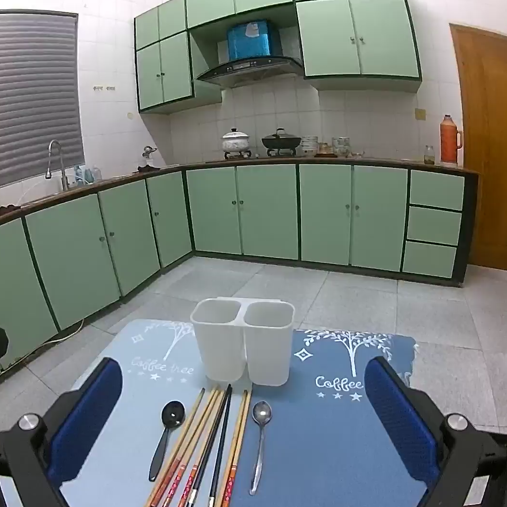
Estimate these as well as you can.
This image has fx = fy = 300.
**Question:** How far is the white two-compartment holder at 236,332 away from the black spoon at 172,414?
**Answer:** Approx. 6.2 inches

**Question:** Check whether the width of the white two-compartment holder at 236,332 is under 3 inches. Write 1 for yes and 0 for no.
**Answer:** 0

